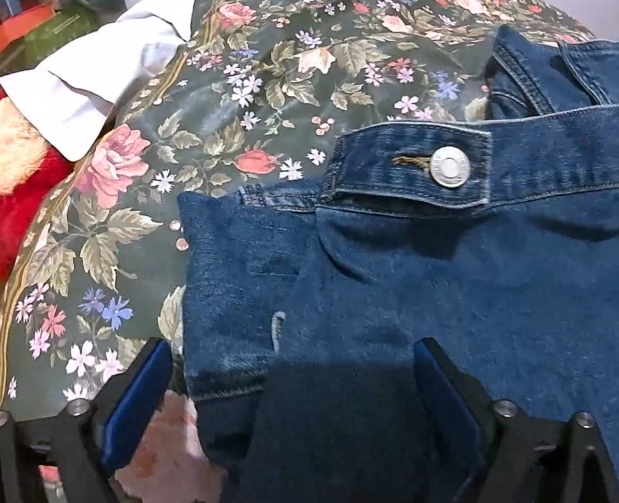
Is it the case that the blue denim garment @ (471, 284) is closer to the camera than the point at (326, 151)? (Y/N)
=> Y
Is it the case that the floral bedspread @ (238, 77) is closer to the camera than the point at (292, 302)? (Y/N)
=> N
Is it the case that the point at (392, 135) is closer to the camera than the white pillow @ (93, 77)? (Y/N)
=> Y
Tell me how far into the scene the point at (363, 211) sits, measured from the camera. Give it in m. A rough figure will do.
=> 0.14m
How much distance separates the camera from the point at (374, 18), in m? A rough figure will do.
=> 0.29m
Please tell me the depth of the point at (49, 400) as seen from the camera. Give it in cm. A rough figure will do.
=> 9cm
